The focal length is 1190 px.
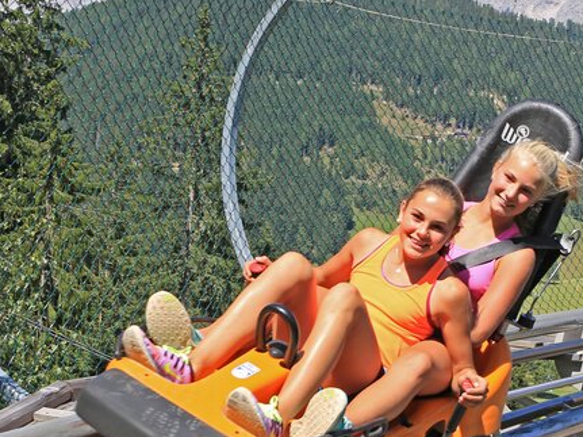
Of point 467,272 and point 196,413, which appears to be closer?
point 196,413

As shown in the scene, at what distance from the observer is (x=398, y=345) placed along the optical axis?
3.39 metres

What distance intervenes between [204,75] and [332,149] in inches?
29.0

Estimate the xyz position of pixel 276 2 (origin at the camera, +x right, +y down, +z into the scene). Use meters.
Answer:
(-0.06, -0.86, 4.73)

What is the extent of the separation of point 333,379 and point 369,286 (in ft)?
1.40

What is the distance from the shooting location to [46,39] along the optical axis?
5144 mm

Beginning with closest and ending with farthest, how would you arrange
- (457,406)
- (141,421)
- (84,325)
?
(141,421)
(457,406)
(84,325)

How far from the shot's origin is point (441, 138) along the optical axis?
552cm

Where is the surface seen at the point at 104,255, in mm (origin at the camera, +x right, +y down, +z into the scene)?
(-763, 149, 4822)

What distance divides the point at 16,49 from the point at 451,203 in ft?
9.86

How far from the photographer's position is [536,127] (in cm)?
410

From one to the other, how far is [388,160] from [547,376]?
57.4 ft

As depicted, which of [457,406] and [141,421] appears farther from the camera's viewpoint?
[457,406]

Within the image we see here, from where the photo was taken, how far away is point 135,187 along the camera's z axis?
477 centimetres

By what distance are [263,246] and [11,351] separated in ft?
5.25

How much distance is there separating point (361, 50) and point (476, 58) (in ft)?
2.29

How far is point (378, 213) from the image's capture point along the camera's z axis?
5315 millimetres

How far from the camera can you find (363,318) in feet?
10.2

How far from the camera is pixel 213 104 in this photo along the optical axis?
15.9 feet

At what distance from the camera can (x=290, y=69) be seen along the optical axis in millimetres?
5103

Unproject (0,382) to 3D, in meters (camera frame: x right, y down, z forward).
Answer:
(-0.94, 0.53, 3.78)

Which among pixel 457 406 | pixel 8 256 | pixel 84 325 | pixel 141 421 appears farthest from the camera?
pixel 8 256

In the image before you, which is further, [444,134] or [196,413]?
[444,134]
